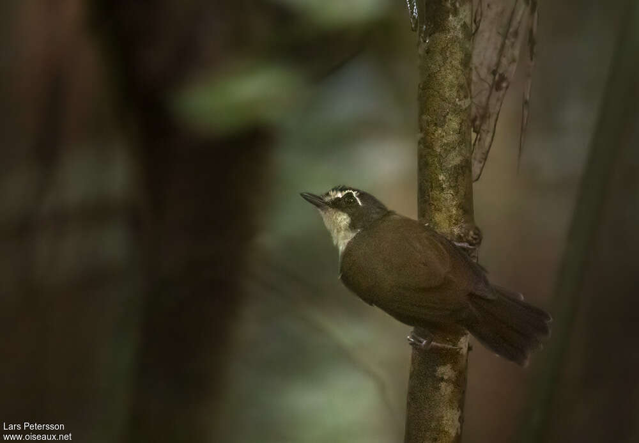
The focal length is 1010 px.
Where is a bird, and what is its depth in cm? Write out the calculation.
Position in the image: (425, 277)
Edge pixels: (300, 194), (538, 348)
Span in pixels = sqrt((538 - 300)**2 + (348 - 194)**2) = 283 px
Real span ~ 15.0 cm
Distance = focal length * real span / span in pixels = 1010 * 15.0 / 283 = 53.5 cm
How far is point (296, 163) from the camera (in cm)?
63.6
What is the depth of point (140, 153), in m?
0.61
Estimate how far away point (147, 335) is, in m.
0.61
